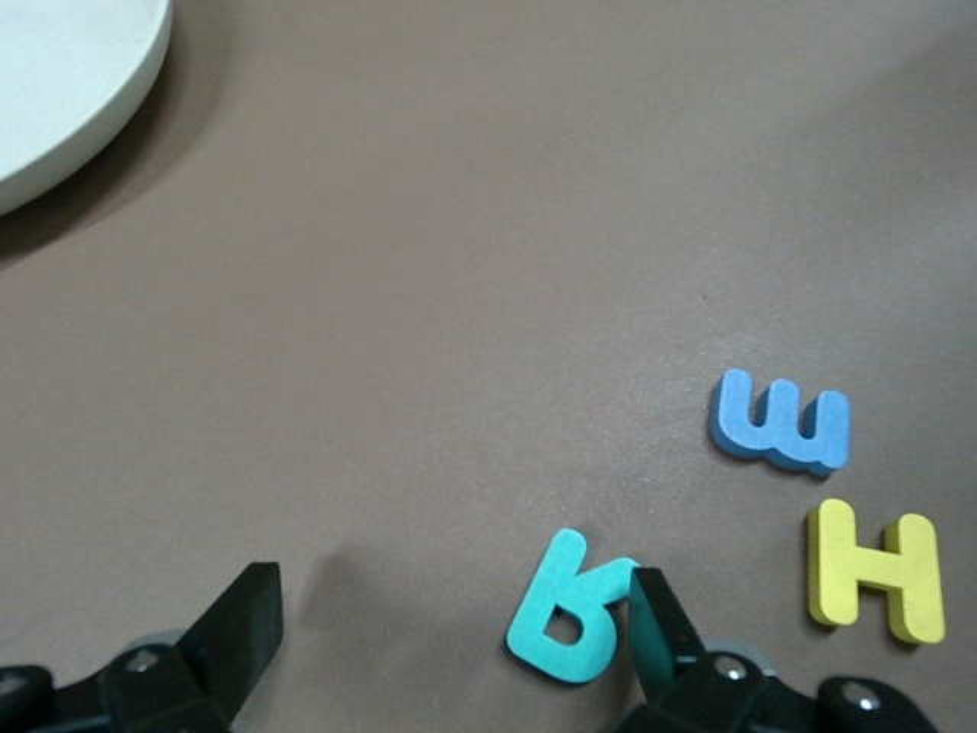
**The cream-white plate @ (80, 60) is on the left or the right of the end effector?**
left

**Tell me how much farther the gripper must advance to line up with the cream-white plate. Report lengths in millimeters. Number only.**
93

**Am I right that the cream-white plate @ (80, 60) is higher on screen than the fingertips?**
yes

